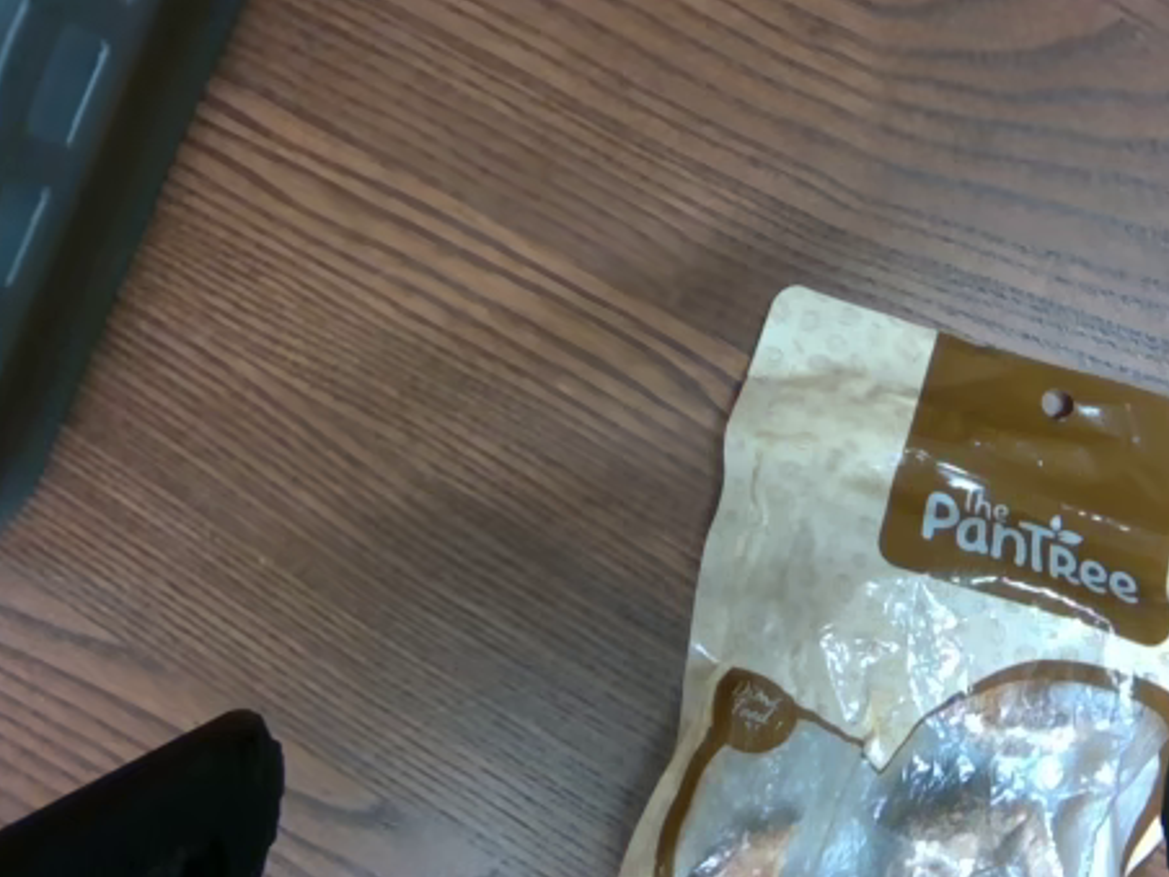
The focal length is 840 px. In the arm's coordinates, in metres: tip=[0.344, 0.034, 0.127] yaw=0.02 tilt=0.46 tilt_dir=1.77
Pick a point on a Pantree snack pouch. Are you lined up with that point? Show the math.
Pantree snack pouch: pixel (1025, 562)
Where the gripper would land: (745, 596)
Offset right in the picture ≈ 0.067 m
Offset up in the picture ≈ 0.011 m
Picture right, in the arm's axes = (cos(yaw), sin(yaw)) = (cos(0.02), sin(0.02)) = (1.000, 0.020)
Picture up, in the arm's axes = (-sin(yaw), cos(yaw)) = (-0.020, 1.000)
Move = offset right × picture right + offset up × picture up = 0.067 × (1.000, 0.020) + 0.011 × (-0.020, 1.000) = (0.067, 0.012) m
Goal = tip + move = (0.344, 0.034) + (0.067, 0.012) = (0.411, 0.046) m
Distance to move = √(0.067² + 0.012²) = 0.068 m
Lined up (within 0.02 m)? 0.068 ≥ 0.02, so no
